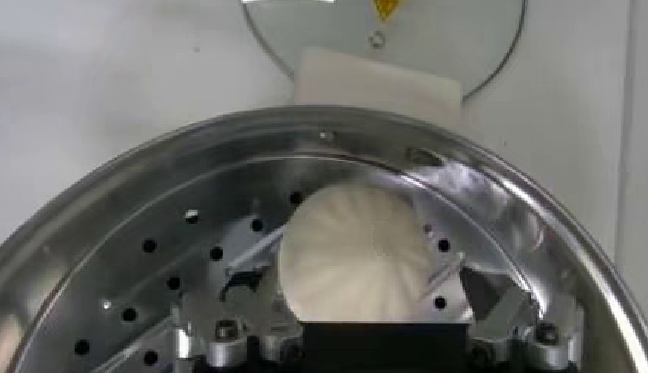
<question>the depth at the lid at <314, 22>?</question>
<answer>About 17.6 in</answer>
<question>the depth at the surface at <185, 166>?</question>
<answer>About 8.7 in</answer>
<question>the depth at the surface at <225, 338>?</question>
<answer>About 6.0 in</answer>
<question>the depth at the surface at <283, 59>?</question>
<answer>About 17.2 in</answer>
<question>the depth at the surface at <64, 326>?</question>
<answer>About 9.2 in</answer>
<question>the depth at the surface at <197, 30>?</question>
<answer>About 17.0 in</answer>
